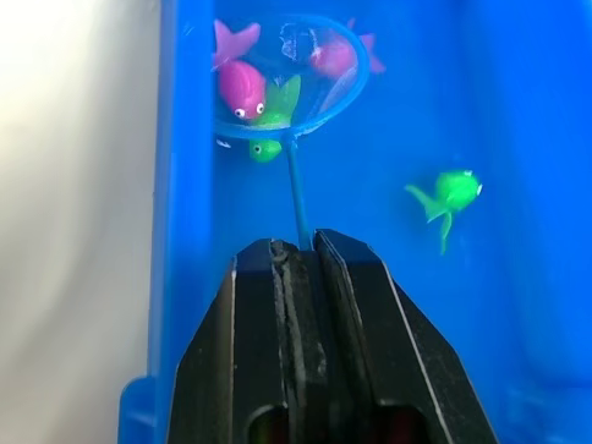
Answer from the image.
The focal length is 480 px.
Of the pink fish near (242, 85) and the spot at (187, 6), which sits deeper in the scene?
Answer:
the pink fish near (242, 85)
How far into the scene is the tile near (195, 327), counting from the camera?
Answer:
not visible
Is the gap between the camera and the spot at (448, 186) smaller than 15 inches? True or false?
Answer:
true
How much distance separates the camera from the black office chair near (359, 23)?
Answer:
not found
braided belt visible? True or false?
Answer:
false
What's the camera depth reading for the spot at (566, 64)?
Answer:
9.3 inches
